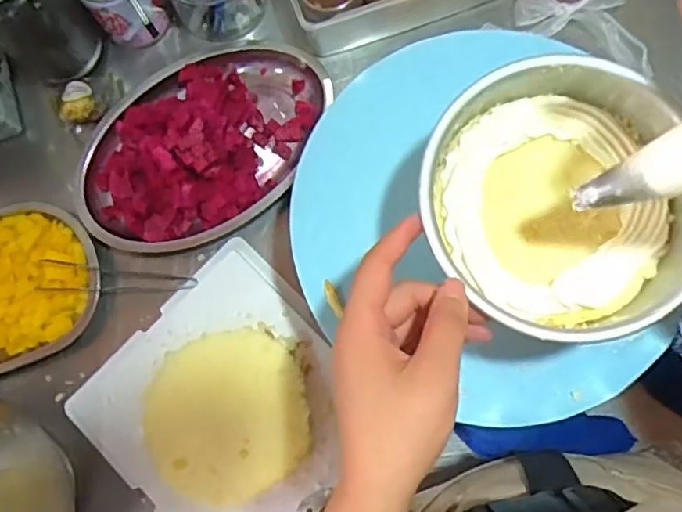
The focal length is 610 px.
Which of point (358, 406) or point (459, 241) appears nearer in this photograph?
point (358, 406)

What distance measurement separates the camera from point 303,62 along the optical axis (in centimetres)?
59.1

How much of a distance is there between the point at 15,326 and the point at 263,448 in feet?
0.876

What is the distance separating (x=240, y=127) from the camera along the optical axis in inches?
23.66

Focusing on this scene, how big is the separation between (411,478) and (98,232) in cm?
41.3

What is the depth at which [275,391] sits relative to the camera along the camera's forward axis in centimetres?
54.0

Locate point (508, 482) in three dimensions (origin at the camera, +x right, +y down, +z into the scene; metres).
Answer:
(0.107, 0.145, 0.396)

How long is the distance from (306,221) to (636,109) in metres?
0.231

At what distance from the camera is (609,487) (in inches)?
14.49

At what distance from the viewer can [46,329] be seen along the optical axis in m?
0.573

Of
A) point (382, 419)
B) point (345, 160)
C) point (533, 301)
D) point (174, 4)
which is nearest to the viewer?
point (382, 419)

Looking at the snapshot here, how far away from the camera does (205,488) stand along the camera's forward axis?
0.532m

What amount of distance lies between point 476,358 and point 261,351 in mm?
198

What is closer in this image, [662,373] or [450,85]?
[450,85]

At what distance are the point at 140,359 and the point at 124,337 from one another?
3.4 centimetres

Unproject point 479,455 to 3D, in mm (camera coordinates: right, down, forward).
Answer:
(125, 179, 558)

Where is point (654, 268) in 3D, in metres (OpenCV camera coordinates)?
(0.194, 0.008, 0.387)

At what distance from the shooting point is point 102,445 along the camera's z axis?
22.23 inches

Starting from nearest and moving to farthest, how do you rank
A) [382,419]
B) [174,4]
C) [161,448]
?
[382,419] → [161,448] → [174,4]

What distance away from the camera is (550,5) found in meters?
0.612

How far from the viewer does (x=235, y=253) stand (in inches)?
22.88

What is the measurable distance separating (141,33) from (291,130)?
0.596 ft

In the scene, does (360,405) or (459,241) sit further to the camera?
(459,241)
